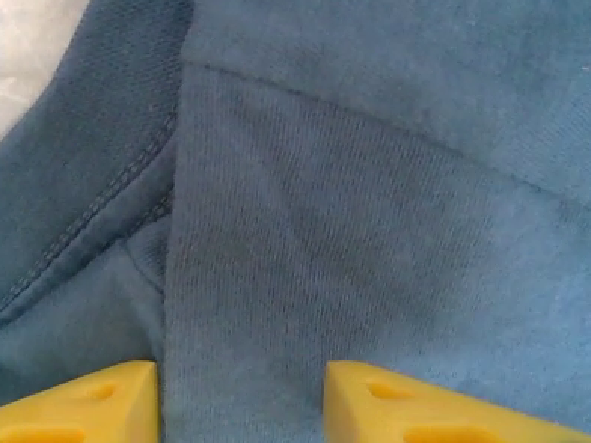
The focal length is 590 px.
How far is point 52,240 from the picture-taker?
0.089m

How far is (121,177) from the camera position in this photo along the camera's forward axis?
3.48 inches

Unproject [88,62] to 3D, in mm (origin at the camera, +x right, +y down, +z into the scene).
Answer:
(-31, -24, 84)

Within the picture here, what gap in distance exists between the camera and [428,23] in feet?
0.298

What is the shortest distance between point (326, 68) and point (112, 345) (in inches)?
2.11

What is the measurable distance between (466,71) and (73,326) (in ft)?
0.239

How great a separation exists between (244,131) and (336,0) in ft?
0.079

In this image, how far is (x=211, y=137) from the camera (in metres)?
0.087

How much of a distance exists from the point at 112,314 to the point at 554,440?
0.061 metres

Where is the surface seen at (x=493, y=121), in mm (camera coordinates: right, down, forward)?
(31, -16, 95)

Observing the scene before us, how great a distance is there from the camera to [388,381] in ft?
0.278

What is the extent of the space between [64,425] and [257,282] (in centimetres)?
3.5

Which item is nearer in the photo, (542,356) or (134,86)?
(134,86)

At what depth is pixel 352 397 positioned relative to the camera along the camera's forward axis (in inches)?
3.14

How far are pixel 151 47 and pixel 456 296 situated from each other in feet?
0.208

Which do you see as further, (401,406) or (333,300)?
(333,300)

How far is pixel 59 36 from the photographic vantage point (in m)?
0.082

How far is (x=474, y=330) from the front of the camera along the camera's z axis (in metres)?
0.106

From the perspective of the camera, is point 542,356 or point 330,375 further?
point 542,356

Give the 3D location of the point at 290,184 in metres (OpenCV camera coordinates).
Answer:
(-0.001, -0.006, 0.091)

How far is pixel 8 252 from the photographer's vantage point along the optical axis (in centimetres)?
8.8
